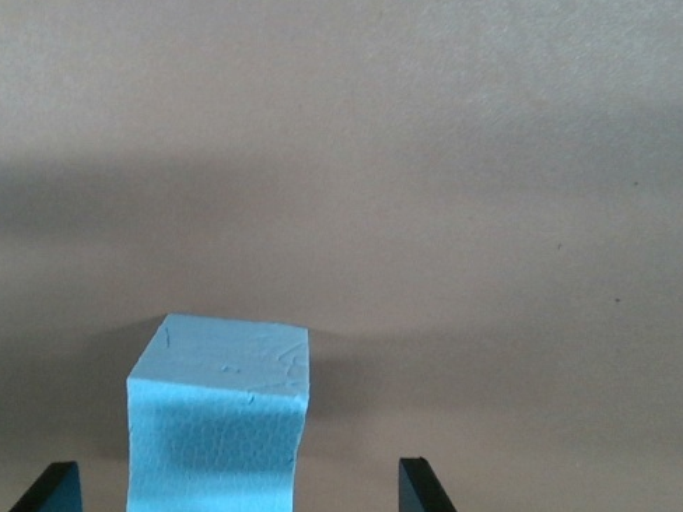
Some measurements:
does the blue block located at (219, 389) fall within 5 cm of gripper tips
Yes
